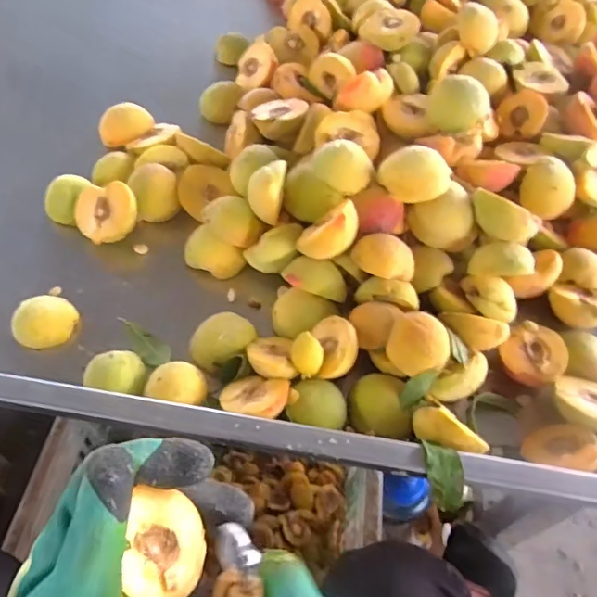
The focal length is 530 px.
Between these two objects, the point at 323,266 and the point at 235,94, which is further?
the point at 235,94

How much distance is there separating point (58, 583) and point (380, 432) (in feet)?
0.95

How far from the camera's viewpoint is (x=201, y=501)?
0.953ft

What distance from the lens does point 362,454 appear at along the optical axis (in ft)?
1.35

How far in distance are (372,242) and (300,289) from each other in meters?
0.08

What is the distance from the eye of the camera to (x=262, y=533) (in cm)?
62.6

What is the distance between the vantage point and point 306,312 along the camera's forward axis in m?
0.52

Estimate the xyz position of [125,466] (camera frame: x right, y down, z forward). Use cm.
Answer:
(-8.0, 7.8, 24.6)

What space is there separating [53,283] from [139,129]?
22.7 centimetres

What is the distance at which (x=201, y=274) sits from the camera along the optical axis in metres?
0.57

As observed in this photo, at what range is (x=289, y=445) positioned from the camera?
16.25 inches

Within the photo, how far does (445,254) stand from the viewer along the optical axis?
0.55 meters

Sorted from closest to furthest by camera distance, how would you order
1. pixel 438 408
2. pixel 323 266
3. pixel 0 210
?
pixel 438 408
pixel 323 266
pixel 0 210

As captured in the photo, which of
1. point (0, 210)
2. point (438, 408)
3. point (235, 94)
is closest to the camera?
point (438, 408)

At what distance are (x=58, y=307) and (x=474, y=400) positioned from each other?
1.293 feet

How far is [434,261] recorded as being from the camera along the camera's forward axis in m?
0.55

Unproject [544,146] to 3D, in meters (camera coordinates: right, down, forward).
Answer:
(0.287, -0.177, 0.623)

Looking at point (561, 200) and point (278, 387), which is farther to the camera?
point (561, 200)

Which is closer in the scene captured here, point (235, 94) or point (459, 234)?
point (459, 234)

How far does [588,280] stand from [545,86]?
0.863ft

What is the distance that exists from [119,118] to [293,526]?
1.754 ft

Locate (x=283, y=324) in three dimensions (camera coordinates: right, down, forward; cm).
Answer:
(-1.5, 2.6, 52.7)

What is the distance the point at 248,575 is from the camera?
0.25 meters
